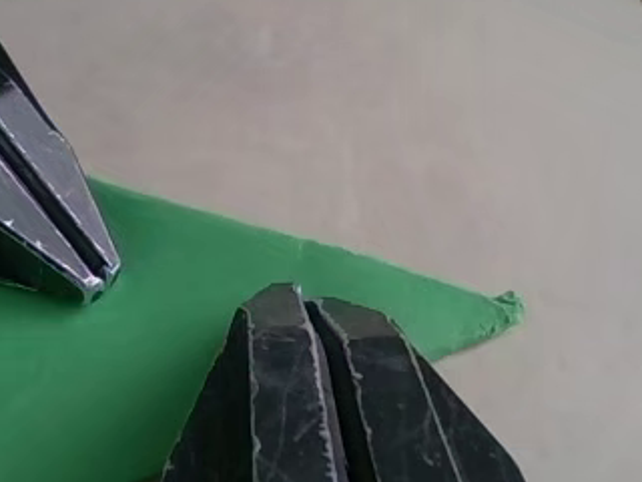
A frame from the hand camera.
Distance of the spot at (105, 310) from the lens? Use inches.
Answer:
It's 4.4 inches away.
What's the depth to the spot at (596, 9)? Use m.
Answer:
Depth: 0.168 meters.
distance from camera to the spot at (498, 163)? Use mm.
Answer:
Approximately 137 millimeters.
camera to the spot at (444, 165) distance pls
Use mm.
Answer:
Close to 136 millimeters.
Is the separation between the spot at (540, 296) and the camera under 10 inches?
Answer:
Yep
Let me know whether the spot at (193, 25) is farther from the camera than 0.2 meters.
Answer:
Nope
